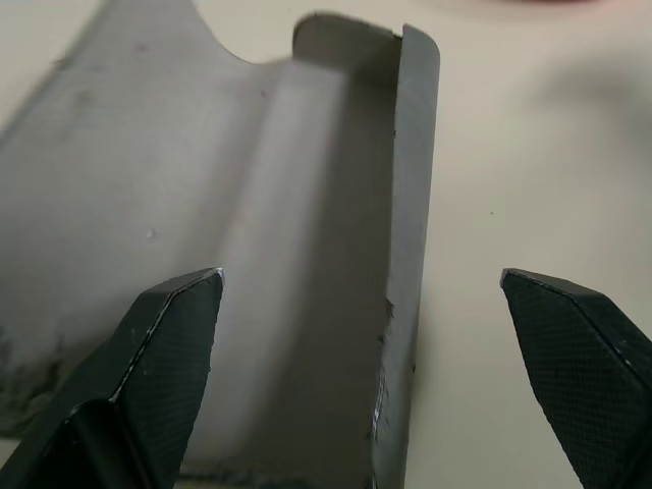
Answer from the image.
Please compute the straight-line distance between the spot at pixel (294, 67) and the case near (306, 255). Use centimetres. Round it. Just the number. 9
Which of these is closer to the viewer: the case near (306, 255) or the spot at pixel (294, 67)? case near (306, 255)
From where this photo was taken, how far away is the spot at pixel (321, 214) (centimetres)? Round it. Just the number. 14
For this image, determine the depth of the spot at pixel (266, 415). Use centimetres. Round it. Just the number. 10
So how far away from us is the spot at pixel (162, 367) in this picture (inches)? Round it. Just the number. 3
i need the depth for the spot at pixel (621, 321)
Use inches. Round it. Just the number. 3
